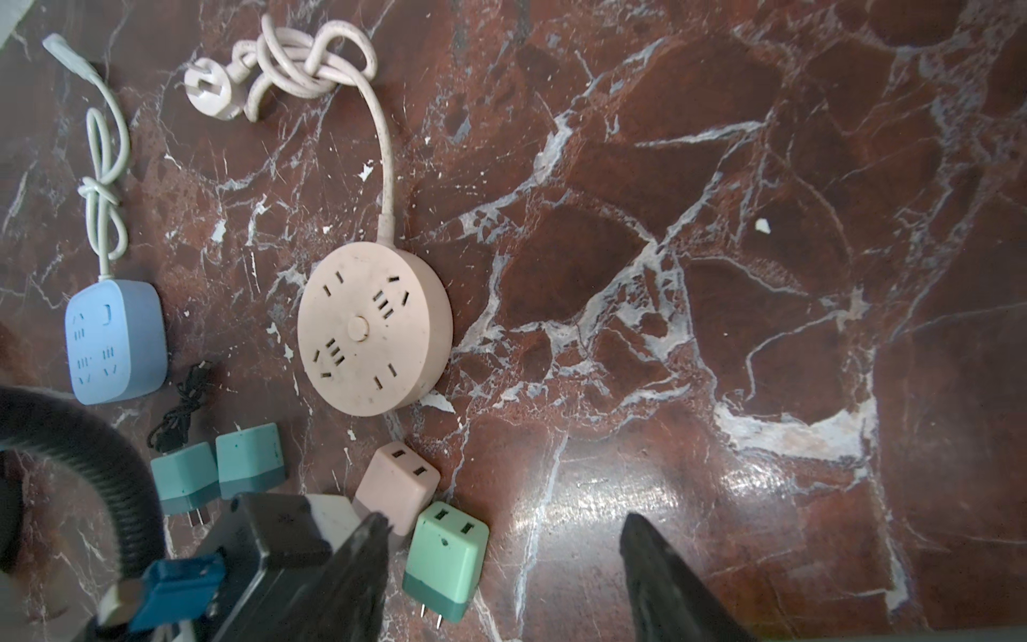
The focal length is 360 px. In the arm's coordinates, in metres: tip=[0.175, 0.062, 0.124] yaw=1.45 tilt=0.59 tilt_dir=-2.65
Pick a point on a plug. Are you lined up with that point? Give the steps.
Plug: pixel (397, 487)
Going straight down, the gripper lands at: (573, 419)
Gap right in the image ≈ -0.101 m
Gap up in the image ≈ -0.040 m
Image right, in the arm's axes = (cos(yaw), sin(yaw)) = (cos(1.45), sin(1.45)) = (0.121, 0.993)
Image up, in the arm's axes = (-sin(yaw), cos(yaw)) = (-0.993, 0.121)
Move = gap right * image right + gap up * image up = -0.101 * (0.121, 0.993) + (-0.040) * (-0.993, 0.121) = (0.027, -0.105) m
New position = tip + move = (0.175, 0.062) + (0.027, -0.105) = (0.202, -0.043) m
Distance to move = sqrt(0.027^2 + (-0.105)^2) = 0.108 m
Lined up (within 0.02 m)? 0.108 >= 0.02, so no
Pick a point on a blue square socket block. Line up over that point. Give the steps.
Blue square socket block: pixel (112, 315)
Going straight down, the gripper lands at: (573, 419)
Gap right in the image ≈ -0.390 m
Gap up in the image ≈ 0.061 m
Image right, in the arm's axes = (cos(yaw), sin(yaw)) = (cos(1.45), sin(1.45)) = (0.121, 0.993)
Image up, in the arm's axes = (-sin(yaw), cos(yaw)) = (-0.993, 0.121)
Move = gap right * image right + gap up * image up = -0.390 * (0.121, 0.993) + 0.061 * (-0.993, 0.121) = (-0.108, -0.380) m
New position = tip + move = (0.175, 0.062) + (-0.108, -0.380) = (0.067, -0.318) m
Distance to move = sqrt((-0.108)^2 + (-0.380)^2) = 0.395 m
Lined up before the move (within 0.02 m)? 0.395 >= 0.02, so no
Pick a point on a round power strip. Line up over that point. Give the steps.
Round power strip: pixel (376, 315)
Going straight down, the gripper lands at: (573, 419)
Gap right in the image ≈ -0.113 m
Gap up in the image ≈ 0.057 m
Image right, in the arm's axes = (cos(yaw), sin(yaw)) = (cos(1.45), sin(1.45)) = (0.121, 0.993)
Image up, in the arm's axes = (-sin(yaw), cos(yaw)) = (-0.993, 0.121)
Move = gap right * image right + gap up * image up = -0.113 * (0.121, 0.993) + 0.057 * (-0.993, 0.121) = (-0.070, -0.105) m
New position = tip + move = (0.175, 0.062) + (-0.070, -0.105) = (0.105, -0.043) m
Distance to move = sqrt((-0.070)^2 + (-0.105)^2) = 0.126 m
Lined up before the move (within 0.02 m)? 0.126 >= 0.02, so no
